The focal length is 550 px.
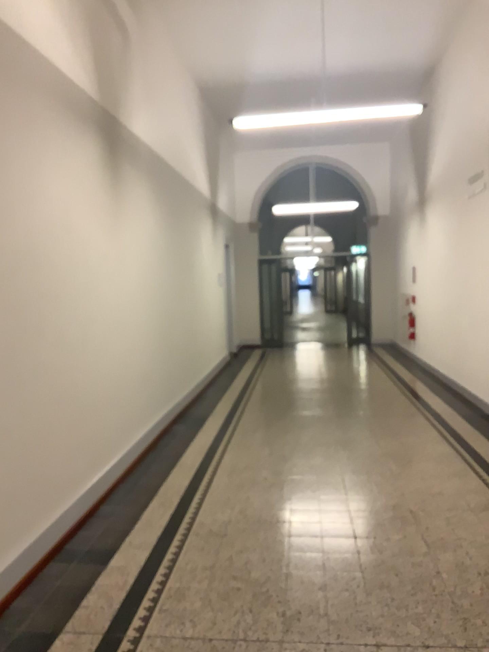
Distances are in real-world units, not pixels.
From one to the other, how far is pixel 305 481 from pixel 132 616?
1916mm

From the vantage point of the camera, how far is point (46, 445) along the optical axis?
319cm

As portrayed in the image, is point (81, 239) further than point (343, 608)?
Yes

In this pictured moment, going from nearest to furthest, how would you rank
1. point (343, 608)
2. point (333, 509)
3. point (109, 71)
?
point (343, 608) < point (333, 509) < point (109, 71)

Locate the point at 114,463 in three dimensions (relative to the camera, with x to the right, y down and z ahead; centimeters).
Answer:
(-102, 115, 432)

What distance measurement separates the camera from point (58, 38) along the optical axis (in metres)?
3.58

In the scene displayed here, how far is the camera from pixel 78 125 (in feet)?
12.6

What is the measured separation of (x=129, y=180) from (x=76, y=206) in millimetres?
1223

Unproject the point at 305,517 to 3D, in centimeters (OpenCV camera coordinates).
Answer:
(41, 129, 356)

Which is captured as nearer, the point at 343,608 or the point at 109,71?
the point at 343,608

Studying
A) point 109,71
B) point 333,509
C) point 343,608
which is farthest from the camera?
point 109,71

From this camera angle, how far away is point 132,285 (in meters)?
4.93

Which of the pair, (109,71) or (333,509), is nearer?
(333,509)

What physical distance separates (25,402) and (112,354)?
1.41 metres

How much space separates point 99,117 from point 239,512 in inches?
123

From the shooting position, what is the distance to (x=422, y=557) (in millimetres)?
3010

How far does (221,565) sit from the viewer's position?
3.00 meters

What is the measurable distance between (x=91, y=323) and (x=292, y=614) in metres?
2.35

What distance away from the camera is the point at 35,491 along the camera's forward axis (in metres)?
3.04

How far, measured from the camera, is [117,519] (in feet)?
11.8

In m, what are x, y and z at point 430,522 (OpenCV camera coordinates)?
(1.18, 1.28, 3.44)

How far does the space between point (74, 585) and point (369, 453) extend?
2.78m

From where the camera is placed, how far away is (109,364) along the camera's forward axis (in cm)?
431
